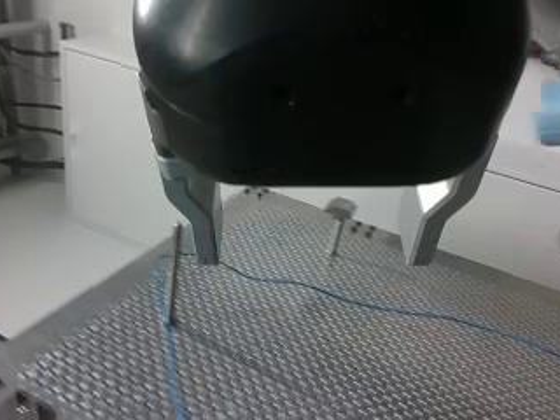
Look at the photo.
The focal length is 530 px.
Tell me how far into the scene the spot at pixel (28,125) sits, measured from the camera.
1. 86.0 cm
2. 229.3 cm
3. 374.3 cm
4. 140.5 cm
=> 2.
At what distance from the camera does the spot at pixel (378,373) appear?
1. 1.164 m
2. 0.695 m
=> 2.
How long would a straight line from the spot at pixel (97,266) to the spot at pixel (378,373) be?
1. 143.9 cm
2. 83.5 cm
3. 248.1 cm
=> 1.
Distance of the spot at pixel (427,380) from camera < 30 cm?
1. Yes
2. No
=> 2.
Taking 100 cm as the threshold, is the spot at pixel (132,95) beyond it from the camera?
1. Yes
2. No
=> 1.
